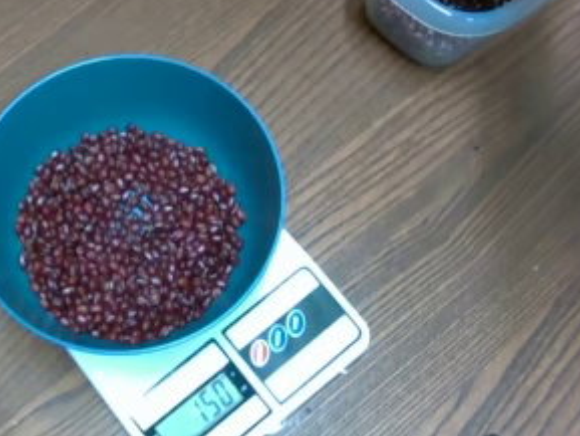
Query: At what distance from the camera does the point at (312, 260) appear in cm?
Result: 43.8
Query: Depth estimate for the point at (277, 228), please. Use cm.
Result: 33.8
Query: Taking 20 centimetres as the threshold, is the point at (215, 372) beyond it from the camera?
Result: yes
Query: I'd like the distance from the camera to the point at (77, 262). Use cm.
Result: 36.2
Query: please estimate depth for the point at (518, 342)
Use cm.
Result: 43.7
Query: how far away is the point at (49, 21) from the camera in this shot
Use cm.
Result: 48.5
